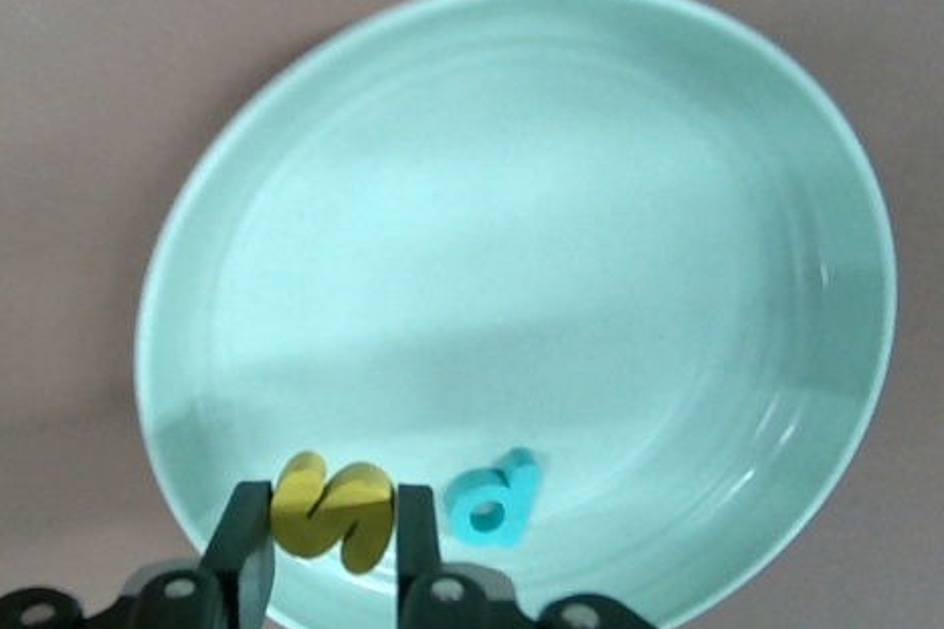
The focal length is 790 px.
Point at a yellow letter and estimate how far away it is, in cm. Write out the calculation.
Position in the image: (314, 512)
Opposite edges: (319, 554), (346, 469)
Span in the image = sqrt((346 - 319)^2 + (554 - 469)^2) = 89 px
Physical span: about 1.7 cm
Depth = focal length * physical span / span in the image = 790 * 1.7 / 89 = 15.1 cm
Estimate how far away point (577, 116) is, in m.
0.202
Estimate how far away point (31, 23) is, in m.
0.188
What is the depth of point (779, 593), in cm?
26.8
